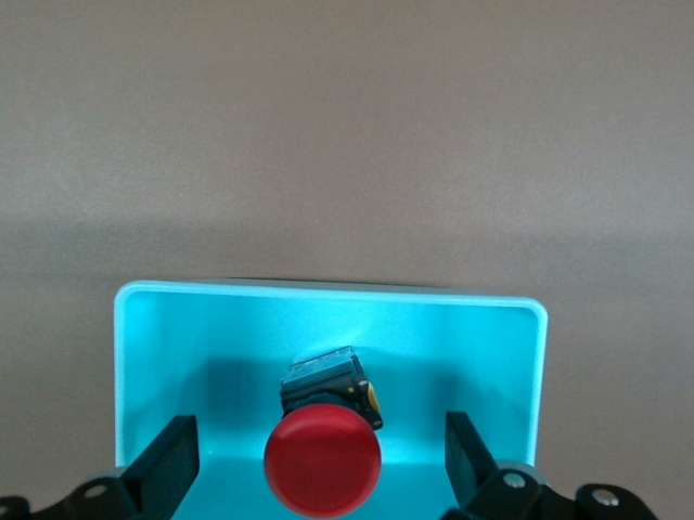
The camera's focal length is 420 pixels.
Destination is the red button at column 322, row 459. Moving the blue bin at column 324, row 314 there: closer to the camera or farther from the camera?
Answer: closer
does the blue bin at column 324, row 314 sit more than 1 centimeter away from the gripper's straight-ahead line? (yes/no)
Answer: yes
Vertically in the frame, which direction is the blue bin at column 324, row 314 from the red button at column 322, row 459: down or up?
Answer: up
